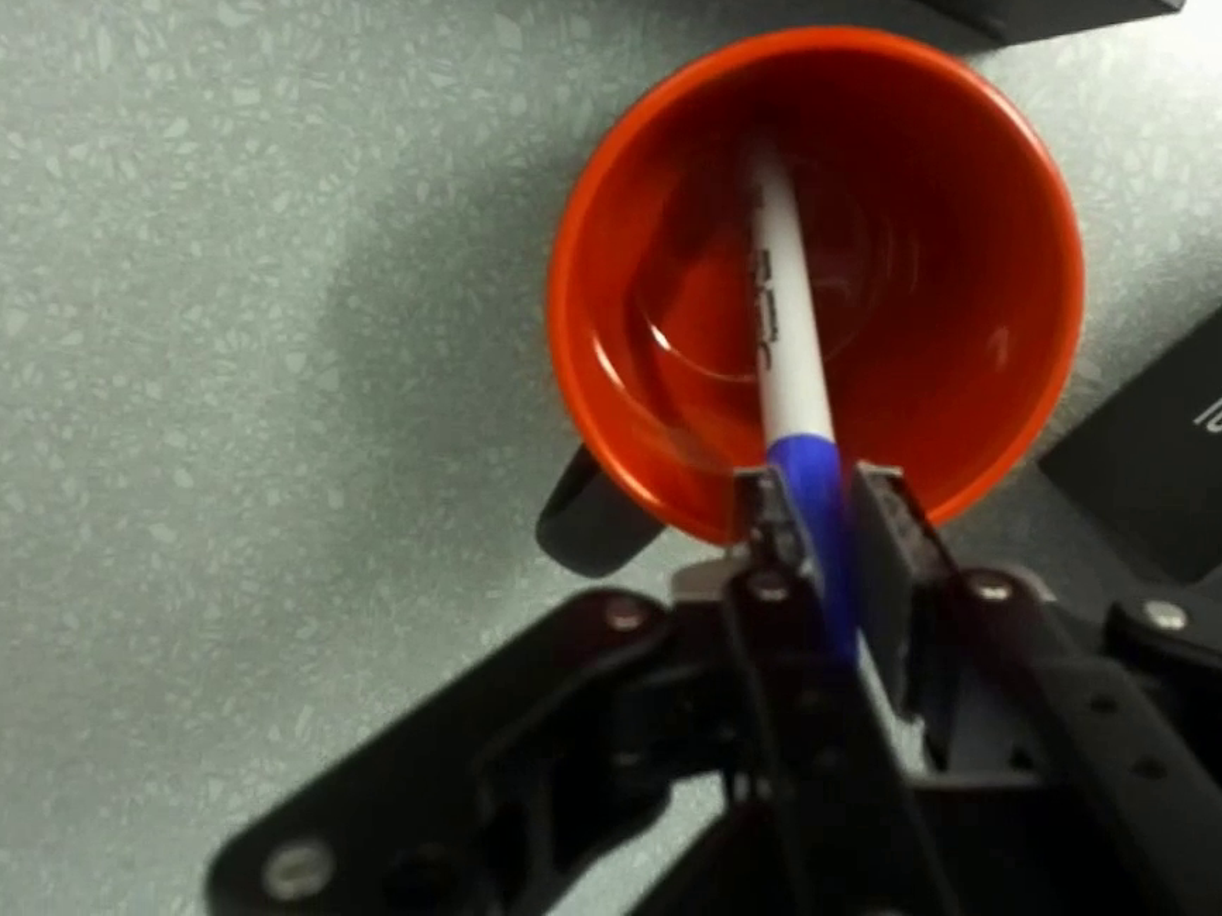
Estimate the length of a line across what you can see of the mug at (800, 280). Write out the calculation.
Physical size ≈ 8.4 cm
Opposite edges: (547, 305), (1082, 254)
Size in pixels = √((1082 − 547)² + (305 − 254)²) = 537 px
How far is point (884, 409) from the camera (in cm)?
21.2
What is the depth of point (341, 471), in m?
0.27
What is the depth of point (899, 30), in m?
0.24
